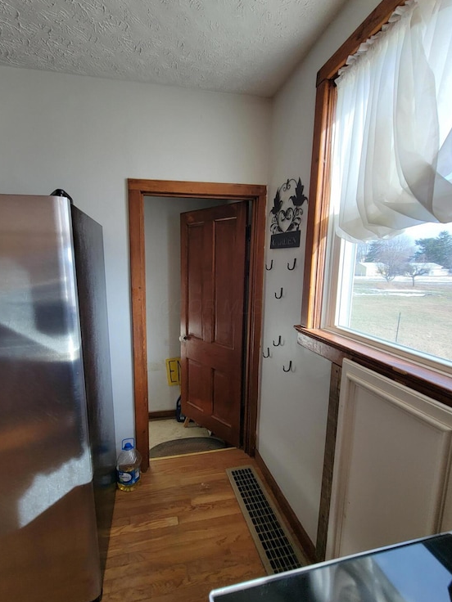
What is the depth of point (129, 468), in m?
1.94
